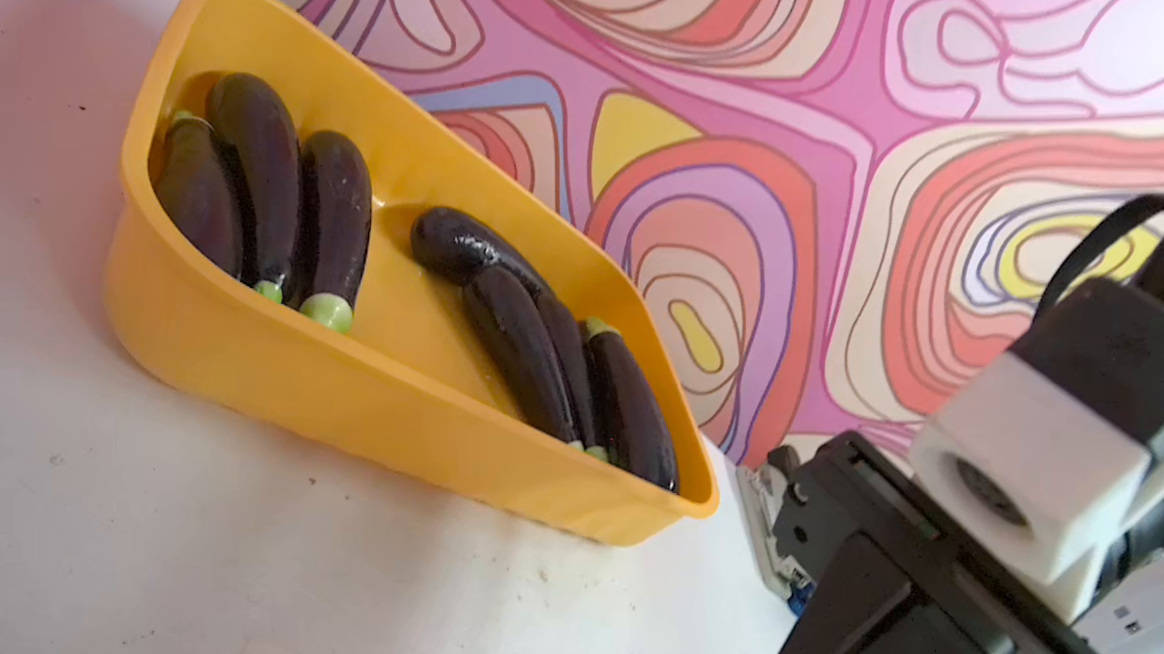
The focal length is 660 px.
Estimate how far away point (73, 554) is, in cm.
20.6
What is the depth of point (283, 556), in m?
0.258
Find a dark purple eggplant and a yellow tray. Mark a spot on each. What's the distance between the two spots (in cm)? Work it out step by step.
Dark purple eggplant: at (246, 111), depth ≈ 34.5 cm
Yellow tray: at (396, 391), depth ≈ 27.5 cm
Offset in the image plane ≈ 17.3 cm
Depth offset = 34.5 - 27.5 = 7.0 cm
Total distance = √(offset in the image plane² + depth offset²) = √(17.3² + 7.0²) = 18.7 cm
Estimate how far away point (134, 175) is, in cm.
22.1
